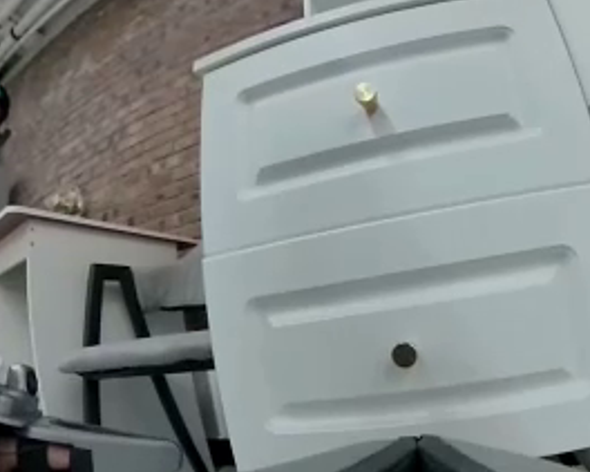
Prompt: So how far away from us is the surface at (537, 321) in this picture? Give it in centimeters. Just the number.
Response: 20.2

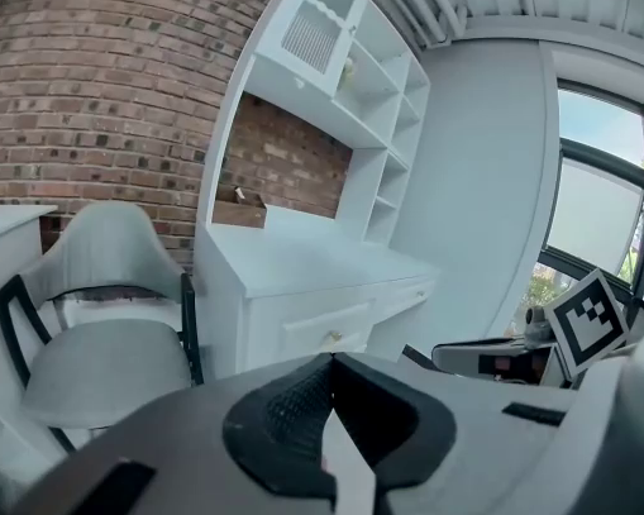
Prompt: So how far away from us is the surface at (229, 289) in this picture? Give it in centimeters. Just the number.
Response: 28.5

